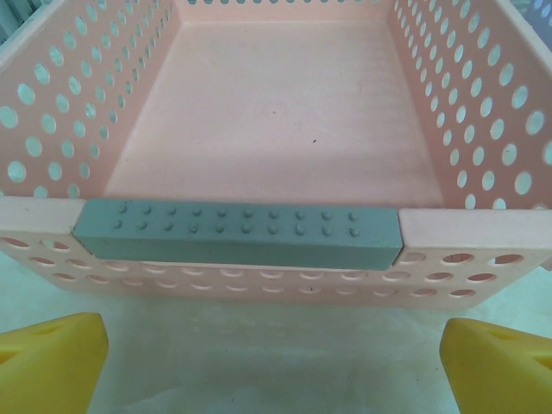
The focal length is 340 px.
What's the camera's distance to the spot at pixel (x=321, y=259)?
8.8 cm

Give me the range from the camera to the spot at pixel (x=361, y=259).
8.6 cm

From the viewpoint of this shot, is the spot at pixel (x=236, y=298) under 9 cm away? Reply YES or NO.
NO

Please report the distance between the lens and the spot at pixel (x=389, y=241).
7.9 cm

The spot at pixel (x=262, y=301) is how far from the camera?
15.5 cm

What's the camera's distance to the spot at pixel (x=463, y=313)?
15.0 cm

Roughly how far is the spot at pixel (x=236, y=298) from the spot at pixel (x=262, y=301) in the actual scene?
1.2 cm

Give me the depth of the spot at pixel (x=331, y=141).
21.5 cm

